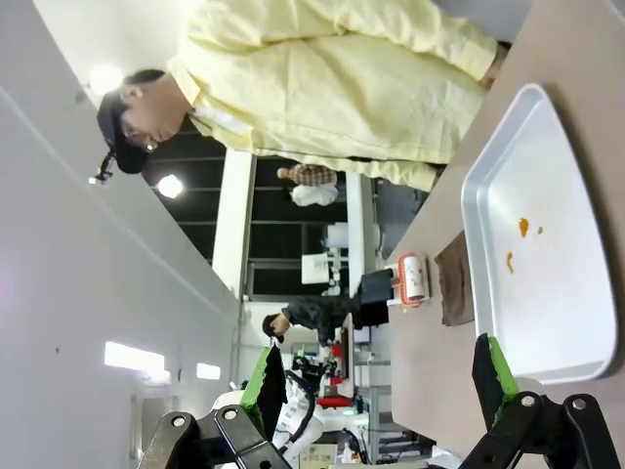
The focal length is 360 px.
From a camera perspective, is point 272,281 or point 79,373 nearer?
point 79,373

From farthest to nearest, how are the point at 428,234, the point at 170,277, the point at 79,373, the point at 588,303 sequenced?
the point at 170,277
the point at 79,373
the point at 428,234
the point at 588,303

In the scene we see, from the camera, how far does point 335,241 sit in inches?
195.91

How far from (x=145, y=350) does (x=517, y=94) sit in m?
3.10

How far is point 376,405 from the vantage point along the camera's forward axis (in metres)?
2.21

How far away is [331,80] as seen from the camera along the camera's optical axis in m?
0.60

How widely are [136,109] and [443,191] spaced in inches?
28.69

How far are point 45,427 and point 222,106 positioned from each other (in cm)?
194.3

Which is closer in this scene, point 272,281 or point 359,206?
point 359,206

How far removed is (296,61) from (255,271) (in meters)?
5.61

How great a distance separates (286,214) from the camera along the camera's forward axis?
6095 mm

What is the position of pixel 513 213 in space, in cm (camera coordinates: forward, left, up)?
(45.7, -29.9, 4.6)

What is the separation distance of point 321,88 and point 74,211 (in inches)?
77.91

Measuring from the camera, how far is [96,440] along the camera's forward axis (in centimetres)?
184.7

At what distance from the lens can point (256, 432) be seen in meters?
0.08

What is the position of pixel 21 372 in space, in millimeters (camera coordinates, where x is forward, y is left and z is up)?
(1311, 1455, -650)

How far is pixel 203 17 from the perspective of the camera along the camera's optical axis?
552 mm

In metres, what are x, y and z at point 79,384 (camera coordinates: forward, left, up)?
(1.802, 1.428, -0.874)

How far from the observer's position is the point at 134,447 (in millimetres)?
2301

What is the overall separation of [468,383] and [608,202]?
1.417 ft

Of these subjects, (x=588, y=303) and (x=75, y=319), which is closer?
(x=588, y=303)

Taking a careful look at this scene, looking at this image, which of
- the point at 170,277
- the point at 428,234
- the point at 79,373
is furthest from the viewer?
the point at 170,277

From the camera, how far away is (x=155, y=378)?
2.90 m
